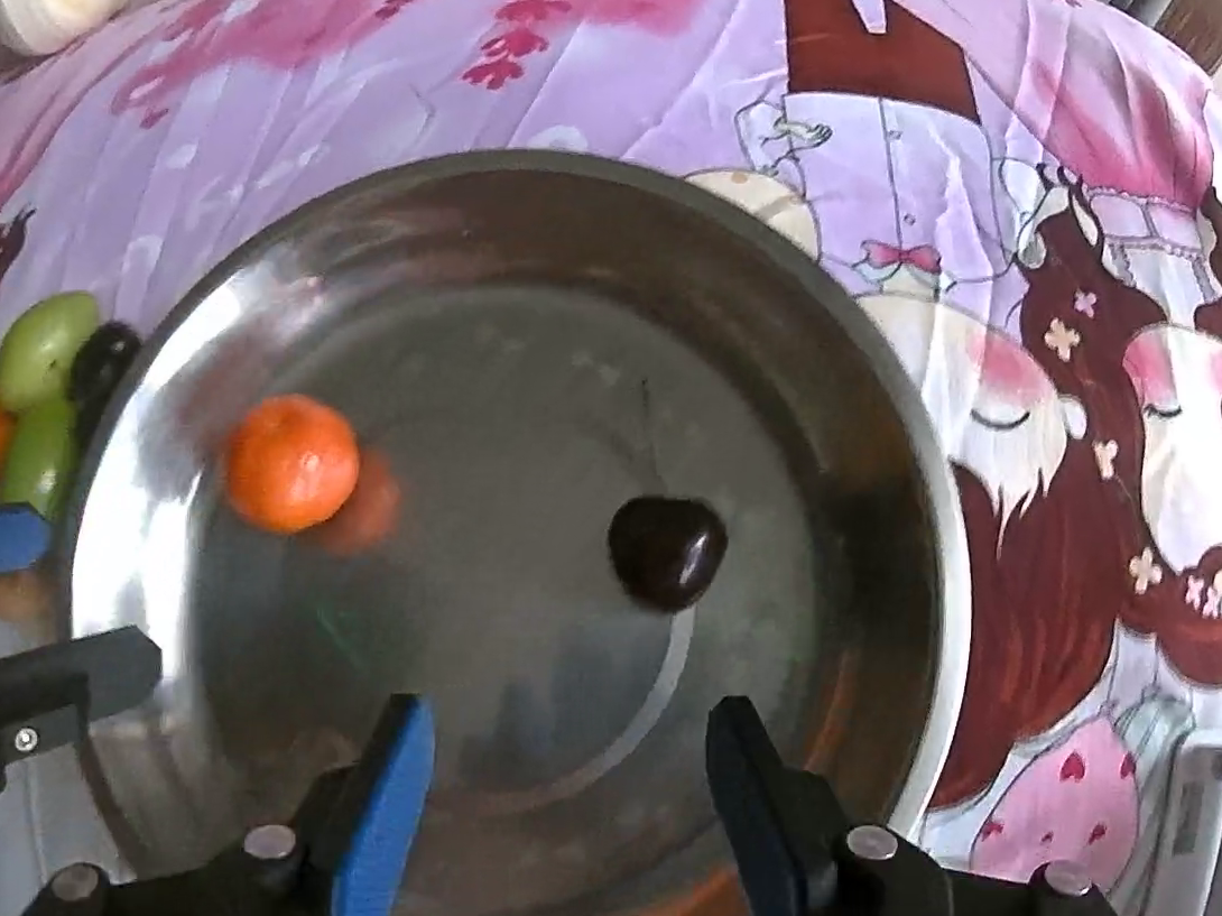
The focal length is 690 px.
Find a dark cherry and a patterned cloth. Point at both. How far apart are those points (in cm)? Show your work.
Dark cherry: at (664, 546), depth: about 15.6 cm
Patterned cloth: at (1026, 182), depth: about 18.6 cm
Gap across the image: about 19.5 cm
Depth gap = 18.6 - 15.6 = 3.0 cm
Straight-line distance = sqrt(gap across the image^2 + depth gap^2) = sqrt(19.5^2 + 3.0^2) = 19.7 cm
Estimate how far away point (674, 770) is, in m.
0.162
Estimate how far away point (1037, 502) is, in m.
0.160
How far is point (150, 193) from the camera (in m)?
0.229
